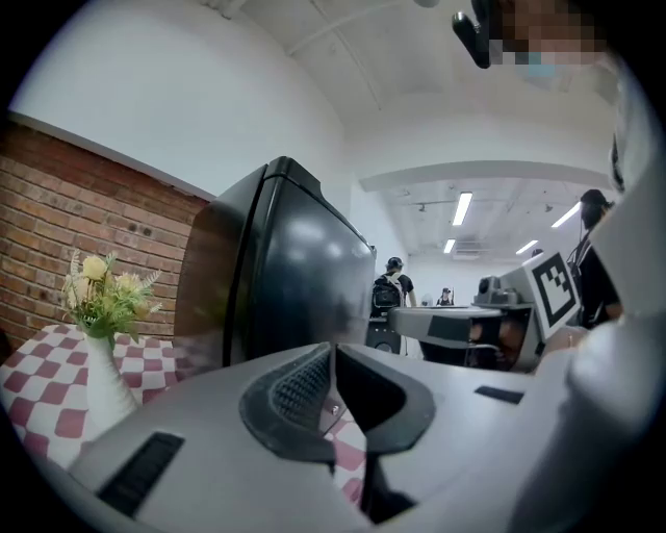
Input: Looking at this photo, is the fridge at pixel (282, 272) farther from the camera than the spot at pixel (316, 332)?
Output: no
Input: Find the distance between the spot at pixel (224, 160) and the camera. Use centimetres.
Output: 59.7
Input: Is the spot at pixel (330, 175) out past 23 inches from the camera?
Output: yes
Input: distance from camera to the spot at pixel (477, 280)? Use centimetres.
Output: 403.4
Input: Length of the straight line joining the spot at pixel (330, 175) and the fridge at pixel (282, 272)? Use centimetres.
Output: 146.3
